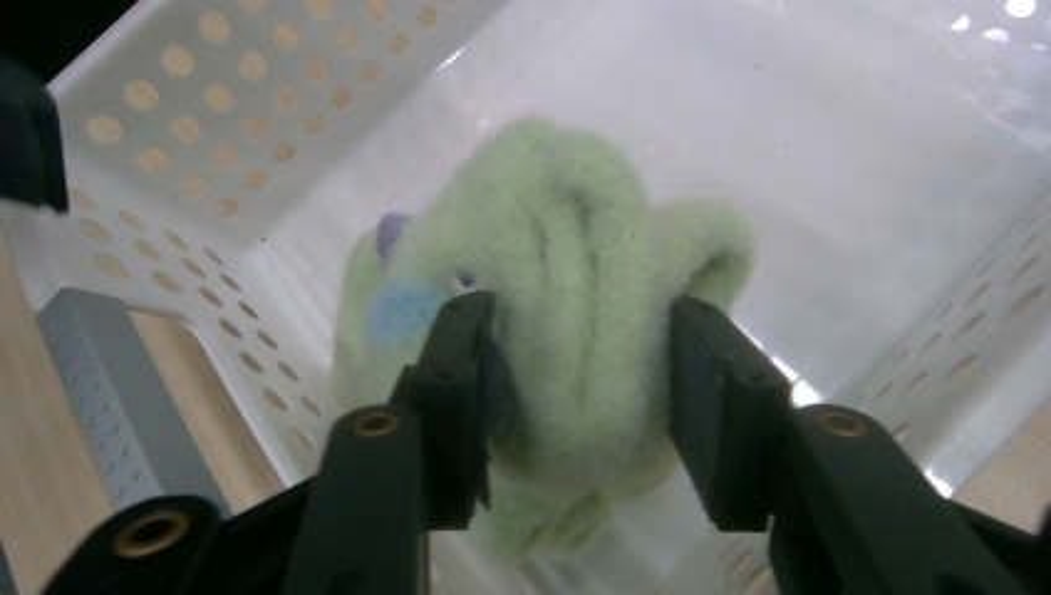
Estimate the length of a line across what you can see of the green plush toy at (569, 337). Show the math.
Physical size ≈ 5.5 cm
Endpoints: (432, 204), (667, 431)
Size in the image = √((667 − 432)² + (431 − 204)²) = 327 px
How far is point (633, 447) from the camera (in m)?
0.080
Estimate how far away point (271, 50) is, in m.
0.181
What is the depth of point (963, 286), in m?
0.140
